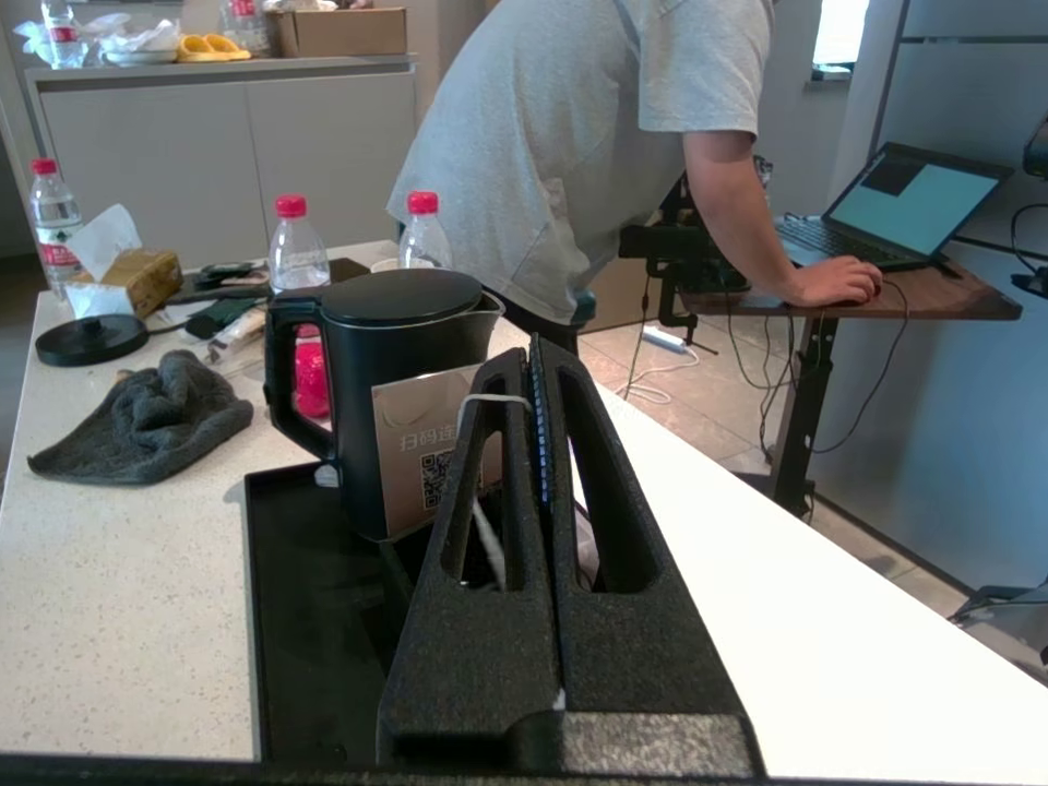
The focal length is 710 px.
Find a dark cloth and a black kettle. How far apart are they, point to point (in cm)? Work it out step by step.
Dark cloth: at (170, 413), depth ≈ 72.8 cm
Black kettle: at (404, 320), depth ≈ 47.6 cm
Offset across the image ≈ 27.5 cm
Depth offset = 72.8 − 47.6 = 25.2 cm
Distance = √(offset across the image² + depth offset²) = √(27.5² + 25.2²) = 37.3 cm
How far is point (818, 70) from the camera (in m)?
2.941
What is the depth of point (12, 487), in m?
0.657
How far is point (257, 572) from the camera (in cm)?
53.9
